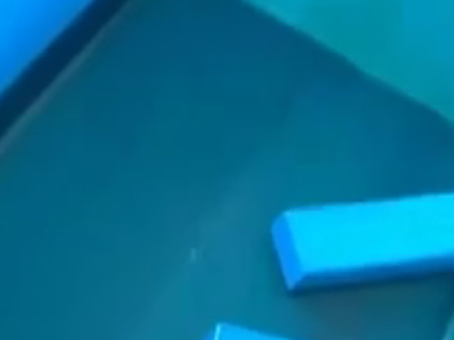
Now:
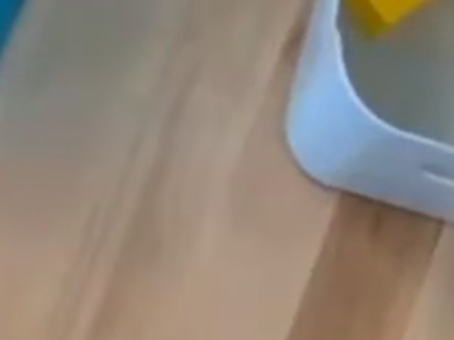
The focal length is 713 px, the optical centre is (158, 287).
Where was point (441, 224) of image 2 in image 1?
out of view
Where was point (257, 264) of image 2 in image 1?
out of view
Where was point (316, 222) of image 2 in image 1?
out of view
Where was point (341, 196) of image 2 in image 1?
out of view
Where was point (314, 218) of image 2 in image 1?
out of view
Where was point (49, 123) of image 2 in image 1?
out of view
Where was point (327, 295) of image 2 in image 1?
out of view
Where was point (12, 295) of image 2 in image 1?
out of view
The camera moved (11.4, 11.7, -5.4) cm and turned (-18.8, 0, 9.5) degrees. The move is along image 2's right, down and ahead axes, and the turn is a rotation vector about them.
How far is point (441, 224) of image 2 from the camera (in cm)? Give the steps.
In image 1: out of view, so can't triangulate
Estimated depth: about 28.7 cm
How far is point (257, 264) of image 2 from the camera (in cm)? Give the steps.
In image 1: out of view, so can't triangulate
Estimated depth: about 27.7 cm
